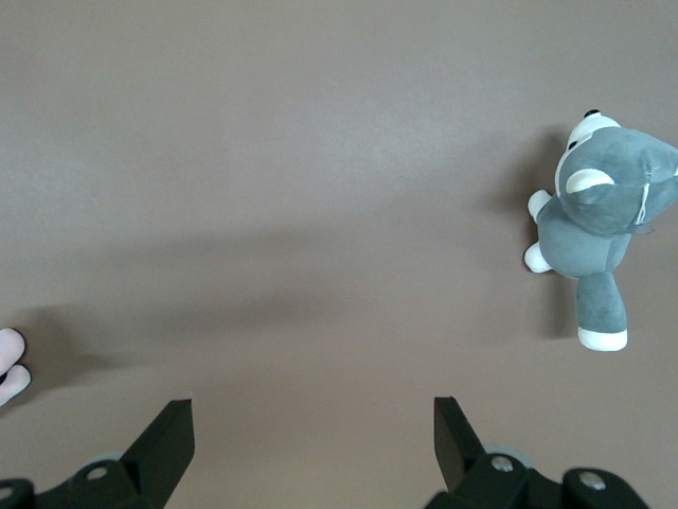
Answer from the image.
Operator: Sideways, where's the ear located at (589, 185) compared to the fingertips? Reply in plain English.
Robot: The left/right displacement of the ear located at (589, 185) relative to the tool tip is 25.4cm right.
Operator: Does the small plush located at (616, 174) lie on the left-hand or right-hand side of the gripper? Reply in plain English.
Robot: Horizontally, the small plush located at (616, 174) is offset from the gripper to the right.
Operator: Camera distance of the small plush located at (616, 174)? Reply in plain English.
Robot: In camera coordinates, the small plush located at (616, 174) has a depth of 39.4cm.
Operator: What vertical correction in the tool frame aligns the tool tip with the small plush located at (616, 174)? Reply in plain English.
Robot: In tool coordinates, the vertical delta from the gripper's pointing axis to the small plush located at (616, 174) is 11.1cm up.
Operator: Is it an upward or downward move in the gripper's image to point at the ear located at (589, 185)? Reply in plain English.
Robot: As shown by the wrist cam, the gripper reaches the ear located at (589, 185) in aim by moving up.
